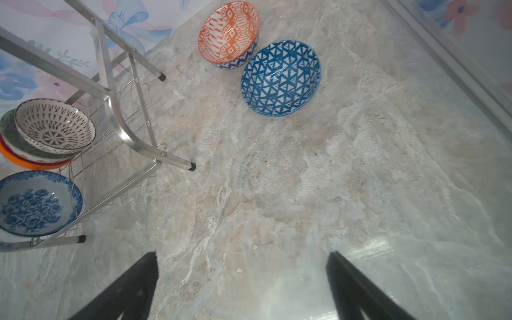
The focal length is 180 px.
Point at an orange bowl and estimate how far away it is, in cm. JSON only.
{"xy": [32, 166], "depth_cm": 33.7}
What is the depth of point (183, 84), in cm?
40.1
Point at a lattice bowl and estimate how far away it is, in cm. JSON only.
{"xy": [54, 126], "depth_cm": 37.7}
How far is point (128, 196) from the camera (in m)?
0.39
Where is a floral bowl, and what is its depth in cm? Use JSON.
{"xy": [35, 203], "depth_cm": 34.2}
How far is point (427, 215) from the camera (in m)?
0.22
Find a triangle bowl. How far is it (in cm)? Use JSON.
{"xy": [279, 78], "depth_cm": 31.0}
